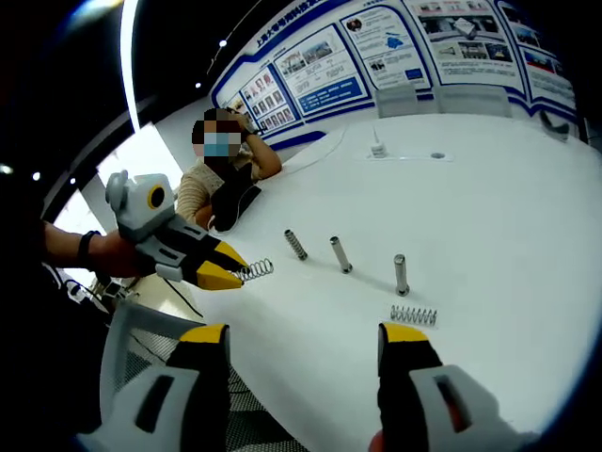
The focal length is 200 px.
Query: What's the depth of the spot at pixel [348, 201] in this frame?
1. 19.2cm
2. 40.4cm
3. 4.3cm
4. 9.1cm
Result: 2
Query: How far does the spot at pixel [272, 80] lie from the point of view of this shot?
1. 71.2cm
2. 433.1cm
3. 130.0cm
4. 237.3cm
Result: 4
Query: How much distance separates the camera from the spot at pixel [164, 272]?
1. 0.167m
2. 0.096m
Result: 1
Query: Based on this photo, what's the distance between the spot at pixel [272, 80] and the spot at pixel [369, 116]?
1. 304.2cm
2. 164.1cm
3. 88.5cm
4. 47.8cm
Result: 2
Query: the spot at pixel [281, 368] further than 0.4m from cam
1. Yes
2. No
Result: 2
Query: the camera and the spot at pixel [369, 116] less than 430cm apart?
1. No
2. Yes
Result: 2
